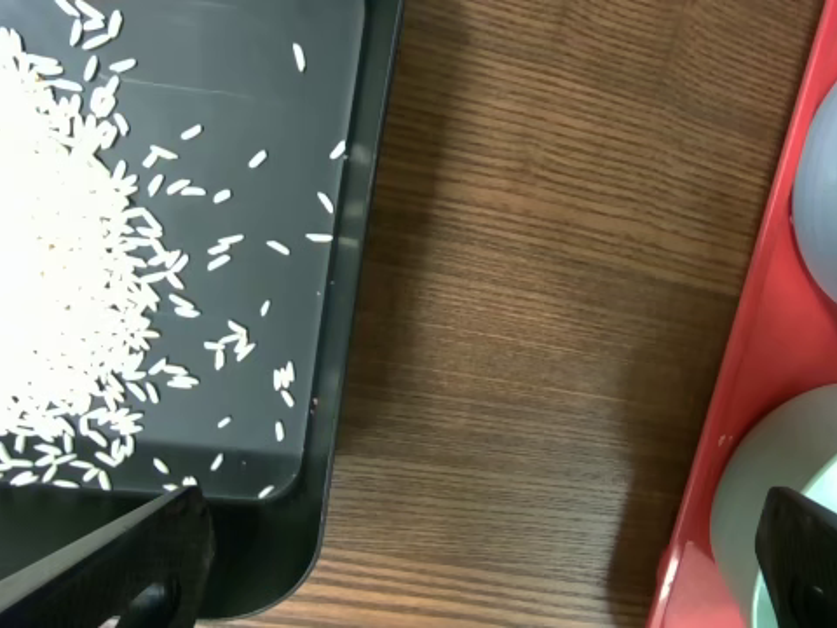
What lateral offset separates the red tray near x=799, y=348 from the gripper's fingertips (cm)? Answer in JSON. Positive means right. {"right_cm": 11.4}
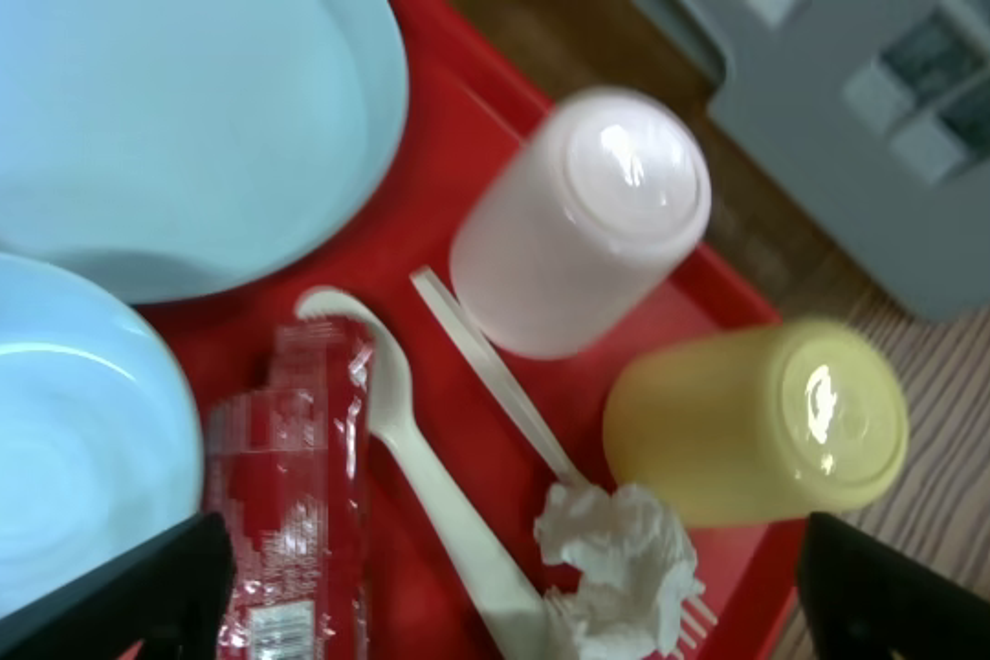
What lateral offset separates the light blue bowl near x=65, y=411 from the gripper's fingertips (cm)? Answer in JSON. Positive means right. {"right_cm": -14.0}
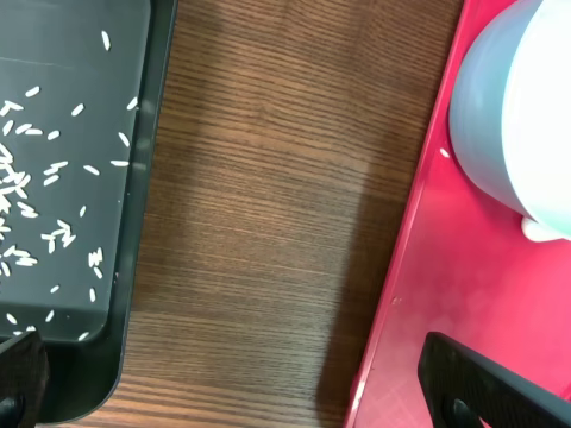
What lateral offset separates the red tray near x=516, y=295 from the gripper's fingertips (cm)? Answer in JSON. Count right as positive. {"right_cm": 16.6}
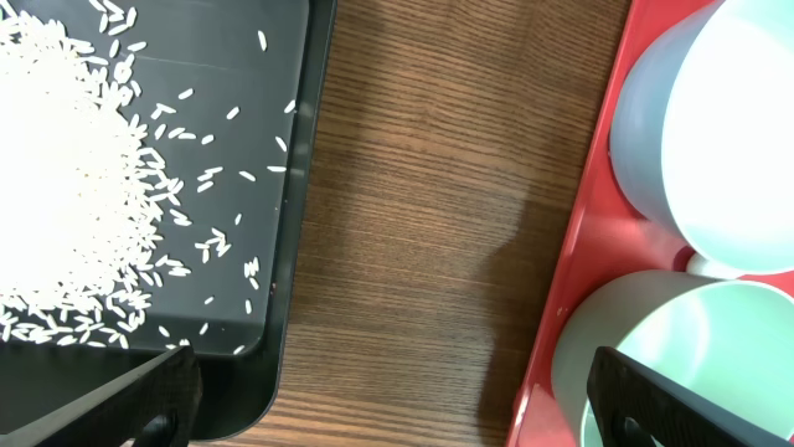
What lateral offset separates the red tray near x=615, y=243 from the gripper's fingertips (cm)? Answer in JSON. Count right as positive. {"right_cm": 11.3}
